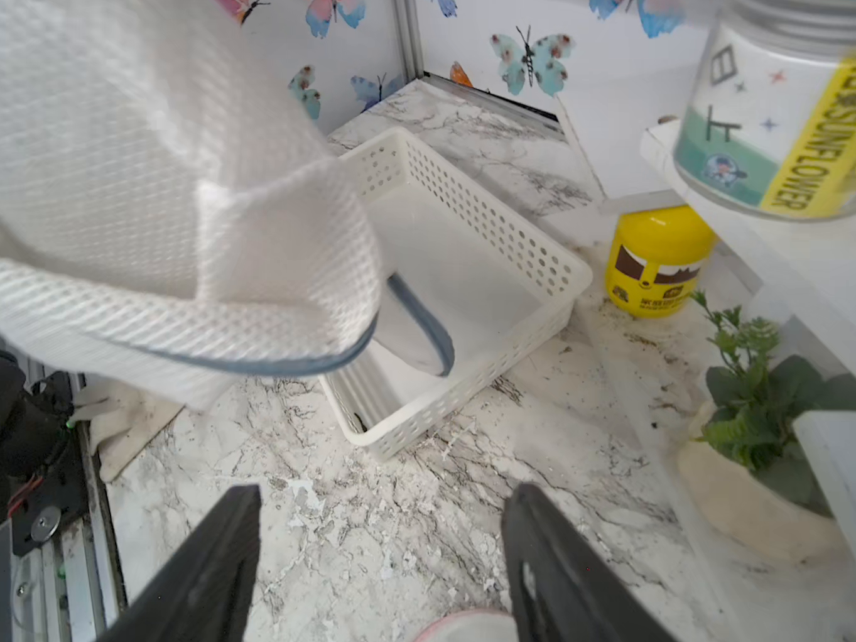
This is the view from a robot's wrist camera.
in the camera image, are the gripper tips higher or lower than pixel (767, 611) In the camera image, the gripper tips appear higher than pixel (767, 611).
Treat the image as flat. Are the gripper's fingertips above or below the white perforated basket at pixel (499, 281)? In the image, the gripper's fingertips are below the white perforated basket at pixel (499, 281).
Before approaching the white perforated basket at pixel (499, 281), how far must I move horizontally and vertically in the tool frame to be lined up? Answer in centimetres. Go 14.4 cm to the right and 13.6 cm down.
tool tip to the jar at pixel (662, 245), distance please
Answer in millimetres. Approximately 343 mm.
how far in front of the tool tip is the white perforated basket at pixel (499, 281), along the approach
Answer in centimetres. 36.6 cm forward.
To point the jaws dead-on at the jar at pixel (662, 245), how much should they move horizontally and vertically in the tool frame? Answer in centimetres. The in-plane displacement from the gripper axis to the jar at pixel (662, 245) amounts to 23.1 cm to the right and 4.4 cm down.
